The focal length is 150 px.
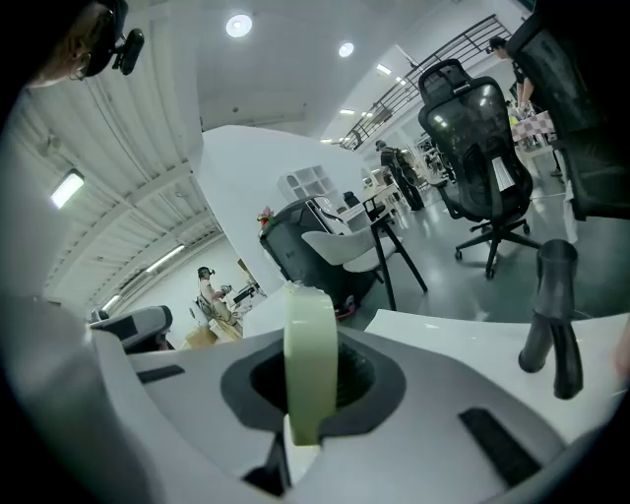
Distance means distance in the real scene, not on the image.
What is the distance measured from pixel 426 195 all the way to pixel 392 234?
400.7cm

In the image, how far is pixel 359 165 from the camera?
3.76m

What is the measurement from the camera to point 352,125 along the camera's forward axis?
5264 millimetres

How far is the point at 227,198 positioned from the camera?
4.528 feet

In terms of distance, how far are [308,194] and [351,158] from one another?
84.85 inches

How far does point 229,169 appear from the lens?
7.066 ft

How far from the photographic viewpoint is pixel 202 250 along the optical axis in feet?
13.16

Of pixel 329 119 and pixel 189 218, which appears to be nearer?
pixel 189 218

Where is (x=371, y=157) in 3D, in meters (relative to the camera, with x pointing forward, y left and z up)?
(5.154, -2.110, 3.811)

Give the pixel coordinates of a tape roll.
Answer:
(311, 335)

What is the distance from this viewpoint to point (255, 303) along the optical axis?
5.299 feet

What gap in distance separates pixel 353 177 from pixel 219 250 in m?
4.51

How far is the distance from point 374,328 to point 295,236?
3.052ft

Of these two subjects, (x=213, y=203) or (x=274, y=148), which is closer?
(x=213, y=203)

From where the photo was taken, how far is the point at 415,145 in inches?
146.60

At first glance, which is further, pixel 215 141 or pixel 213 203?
pixel 215 141

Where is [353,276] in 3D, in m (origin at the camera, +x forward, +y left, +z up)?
(1.294, -0.314, -0.207)

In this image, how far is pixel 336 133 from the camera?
5.91m
